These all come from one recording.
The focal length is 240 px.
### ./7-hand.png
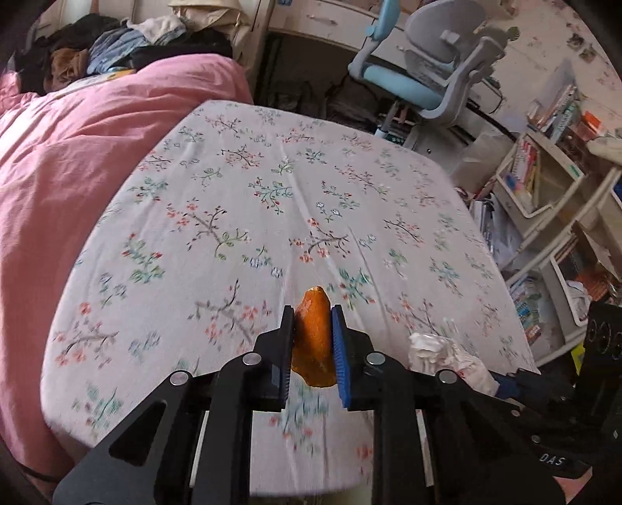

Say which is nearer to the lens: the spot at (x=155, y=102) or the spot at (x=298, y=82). the spot at (x=155, y=102)
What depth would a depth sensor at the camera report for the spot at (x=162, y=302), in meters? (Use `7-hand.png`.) 0.139 m
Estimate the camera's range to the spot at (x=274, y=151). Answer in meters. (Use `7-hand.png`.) 0.289 m
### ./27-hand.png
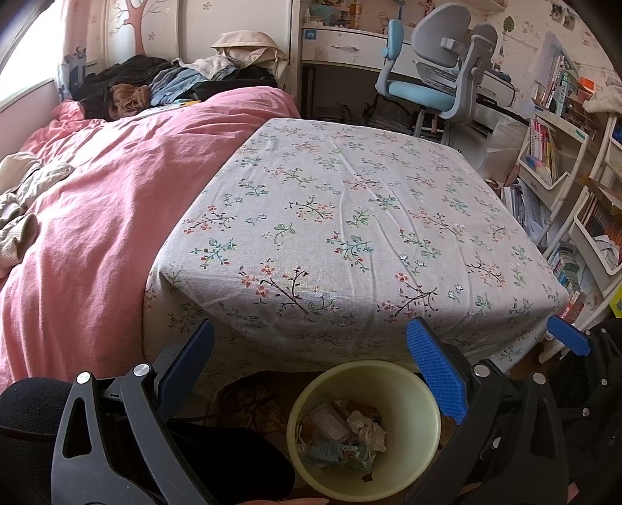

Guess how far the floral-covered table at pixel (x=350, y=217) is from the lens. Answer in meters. 0.265 m
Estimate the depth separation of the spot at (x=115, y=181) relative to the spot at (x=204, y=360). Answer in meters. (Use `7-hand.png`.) 0.056 m
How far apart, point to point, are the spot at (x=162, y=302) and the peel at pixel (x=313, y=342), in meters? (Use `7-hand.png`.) 0.107 m
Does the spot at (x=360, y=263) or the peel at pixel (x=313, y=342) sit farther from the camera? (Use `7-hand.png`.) the spot at (x=360, y=263)
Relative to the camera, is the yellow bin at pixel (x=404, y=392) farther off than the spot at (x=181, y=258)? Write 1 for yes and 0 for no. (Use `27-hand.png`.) 1
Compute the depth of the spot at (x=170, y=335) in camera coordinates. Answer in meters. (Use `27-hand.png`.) 0.215 m
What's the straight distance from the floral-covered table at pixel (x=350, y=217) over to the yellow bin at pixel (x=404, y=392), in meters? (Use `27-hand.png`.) 0.295 m
